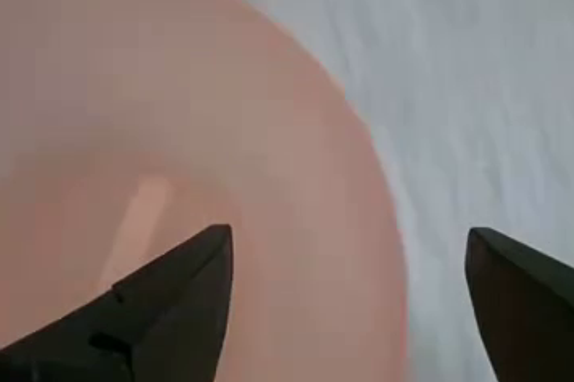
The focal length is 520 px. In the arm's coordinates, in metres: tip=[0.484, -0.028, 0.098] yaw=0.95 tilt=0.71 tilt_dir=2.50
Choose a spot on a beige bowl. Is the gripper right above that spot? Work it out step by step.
Beige bowl: at (108, 107)
Going straight down, the gripper lands at: (319, 292)
Error right in the picture ≈ -0.077 m
Error up in the picture ≈ 0.063 m
Picture right, in the arm's axes = (cos(yaw), sin(yaw)) = (cos(0.95), sin(0.95)) = (0.582, 0.813)
Picture up, in the arm's axes = (-sin(yaw), cos(yaw)) = (-0.813, 0.582)
Move = error right × picture right + error up × picture up = -0.077 × (0.582, 0.813) + 0.063 × (-0.813, 0.582) = (-0.096, -0.026) m
Goal = tip + move = (0.484, -0.028) + (-0.096, -0.026) = (0.388, -0.054) m
Distance to move = √((-0.096)² + (-0.026)²) = 0.099 m
Lined up (within 0.02 m)? 0.099 ≥ 0.02, so no
